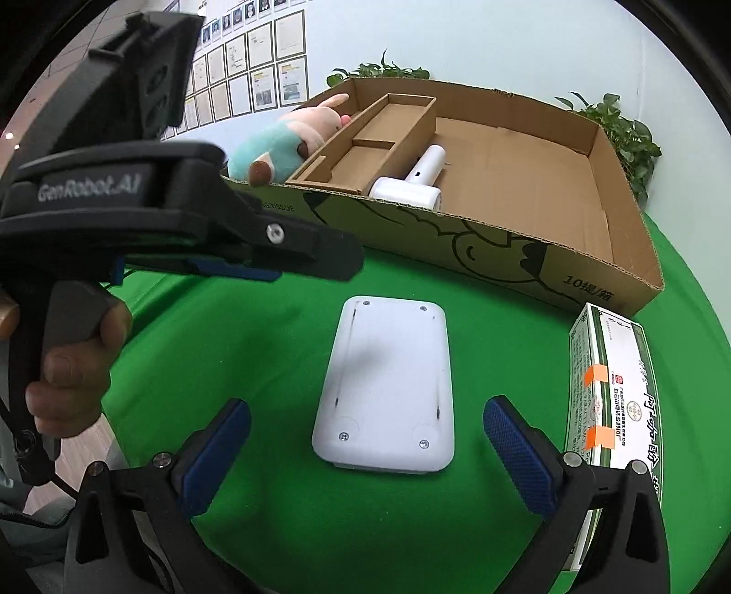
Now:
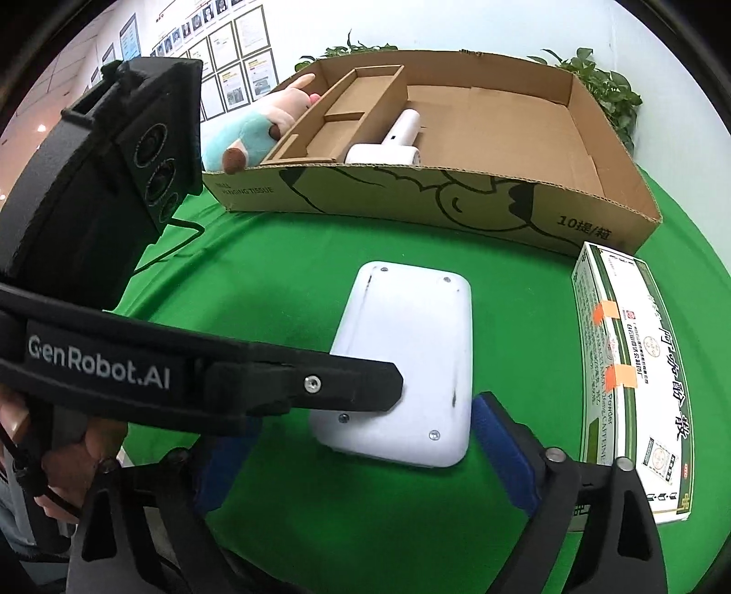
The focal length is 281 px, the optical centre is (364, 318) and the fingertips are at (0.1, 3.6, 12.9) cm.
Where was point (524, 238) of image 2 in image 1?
[530, 291]
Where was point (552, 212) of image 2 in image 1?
[560, 271]
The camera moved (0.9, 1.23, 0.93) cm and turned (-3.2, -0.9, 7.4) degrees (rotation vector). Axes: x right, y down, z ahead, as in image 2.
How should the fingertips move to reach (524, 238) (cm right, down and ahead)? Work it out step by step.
Match in image 1: (530, 291)
Lens distortion: too large to triangulate
Depth ≈ 18.9 cm
Right of the camera ≈ 12.6 cm
Down from the camera ≈ -6.3 cm
Offset = (right, down, depth) - fingertips = (12.6, -6.3, 18.9) - (0.1, 3.6, 12.9) = (12.5, -9.9, 6.0) cm
Would the fingertips close on that exact spot? no
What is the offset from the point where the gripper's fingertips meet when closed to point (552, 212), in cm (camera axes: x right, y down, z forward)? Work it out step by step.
Match in image 1: (560, 271)
Lens distortion: too large to triangulate
Depth ≈ 15.7 cm
Right of the camera ≈ 13.4 cm
Down from the camera ≈ -7.6 cm
Offset = (right, down, depth) - fingertips = (13.4, -7.6, 15.7) - (0.1, 3.6, 12.9) = (13.3, -11.2, 2.8) cm
Would the fingertips close on that exact spot? no
